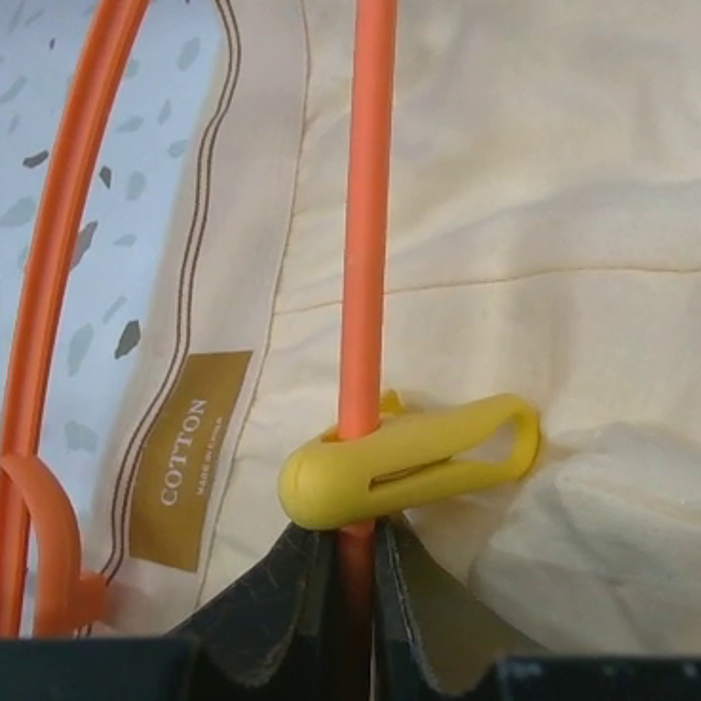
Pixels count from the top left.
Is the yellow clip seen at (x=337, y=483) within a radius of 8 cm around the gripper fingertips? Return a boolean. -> True
